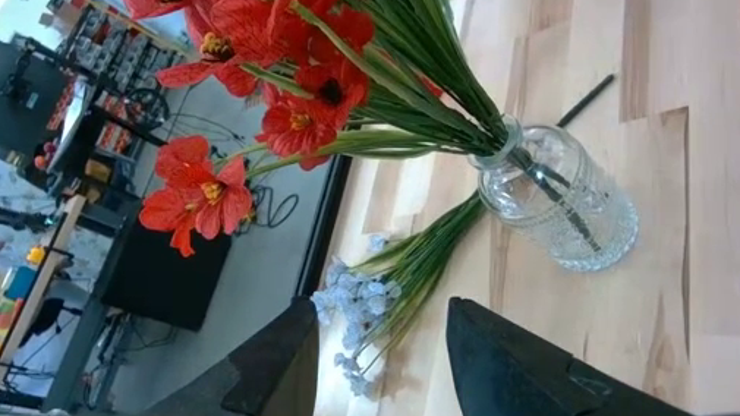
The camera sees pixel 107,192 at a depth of 10 feet.
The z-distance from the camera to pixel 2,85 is 9 feet.
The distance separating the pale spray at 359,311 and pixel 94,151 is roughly 12 feet.
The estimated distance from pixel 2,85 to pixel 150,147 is 4 feet.
